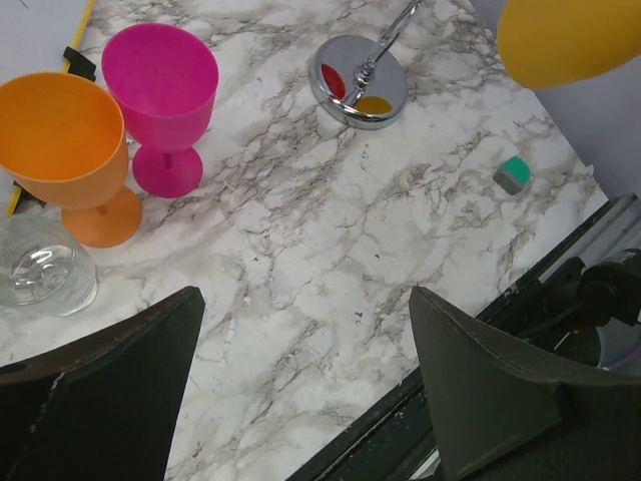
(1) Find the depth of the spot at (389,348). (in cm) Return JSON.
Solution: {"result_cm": 47.0}
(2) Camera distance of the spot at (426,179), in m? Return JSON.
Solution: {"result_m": 0.560}
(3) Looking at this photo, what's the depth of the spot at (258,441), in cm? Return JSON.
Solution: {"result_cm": 39.7}
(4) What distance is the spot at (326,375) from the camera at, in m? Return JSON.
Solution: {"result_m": 0.437}
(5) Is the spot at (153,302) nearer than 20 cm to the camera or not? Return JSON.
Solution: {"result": false}
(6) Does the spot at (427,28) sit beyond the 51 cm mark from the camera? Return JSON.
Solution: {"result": true}
